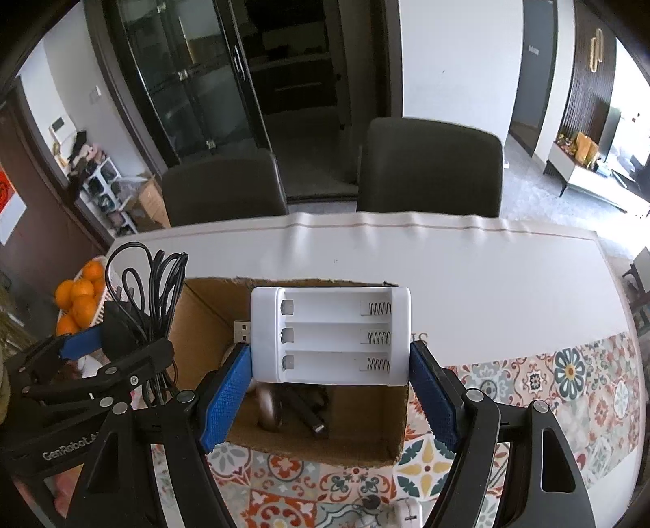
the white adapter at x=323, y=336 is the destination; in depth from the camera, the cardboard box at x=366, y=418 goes closer
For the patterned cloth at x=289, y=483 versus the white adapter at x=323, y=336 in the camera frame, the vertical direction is down.
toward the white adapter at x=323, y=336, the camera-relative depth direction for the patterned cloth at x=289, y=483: closer
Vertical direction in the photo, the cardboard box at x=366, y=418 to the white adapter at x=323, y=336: up.
